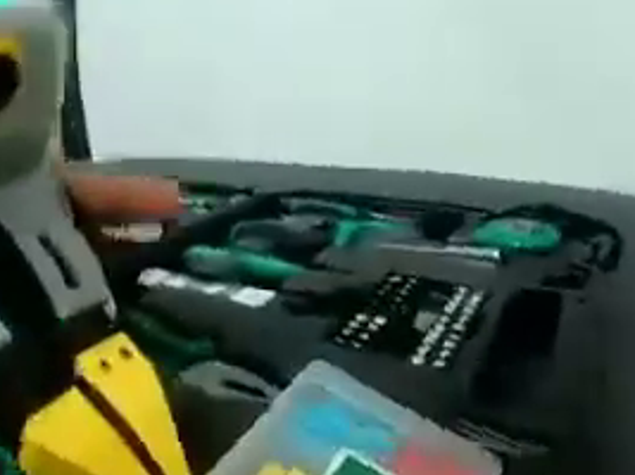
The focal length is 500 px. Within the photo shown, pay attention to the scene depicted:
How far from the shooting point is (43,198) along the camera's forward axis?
0.16m

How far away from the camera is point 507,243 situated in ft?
1.02

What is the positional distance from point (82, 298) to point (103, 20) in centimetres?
100.5

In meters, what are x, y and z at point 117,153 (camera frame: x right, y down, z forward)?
(-0.439, -0.189, 1.032)

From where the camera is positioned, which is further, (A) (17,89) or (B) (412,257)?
(B) (412,257)

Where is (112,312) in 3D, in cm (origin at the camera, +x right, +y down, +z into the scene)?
(-6.7, 2.3, 15.3)

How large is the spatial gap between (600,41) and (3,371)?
621mm

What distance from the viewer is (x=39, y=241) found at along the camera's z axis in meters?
0.15

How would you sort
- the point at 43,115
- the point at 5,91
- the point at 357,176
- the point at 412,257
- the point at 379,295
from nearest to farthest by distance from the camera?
the point at 5,91, the point at 43,115, the point at 379,295, the point at 412,257, the point at 357,176

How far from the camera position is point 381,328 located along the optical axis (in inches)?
9.05

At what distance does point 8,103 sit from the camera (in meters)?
0.13

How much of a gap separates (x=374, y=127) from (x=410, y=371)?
54.4 centimetres

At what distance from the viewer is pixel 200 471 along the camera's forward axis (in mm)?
152

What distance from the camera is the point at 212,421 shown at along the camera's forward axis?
0.579ft

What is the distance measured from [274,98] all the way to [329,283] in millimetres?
554

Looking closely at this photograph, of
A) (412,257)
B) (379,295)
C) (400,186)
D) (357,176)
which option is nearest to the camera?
(379,295)

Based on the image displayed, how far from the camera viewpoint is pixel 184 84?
0.86 metres

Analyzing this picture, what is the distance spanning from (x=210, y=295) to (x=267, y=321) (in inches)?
2.00

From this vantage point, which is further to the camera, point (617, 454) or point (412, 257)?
point (412, 257)

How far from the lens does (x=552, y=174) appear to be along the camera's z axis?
57.9 centimetres

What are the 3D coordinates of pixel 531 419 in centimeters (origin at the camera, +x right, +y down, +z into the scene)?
(7.4, 6.4, 15.6)

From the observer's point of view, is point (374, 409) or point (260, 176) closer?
point (374, 409)

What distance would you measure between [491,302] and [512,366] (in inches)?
2.32
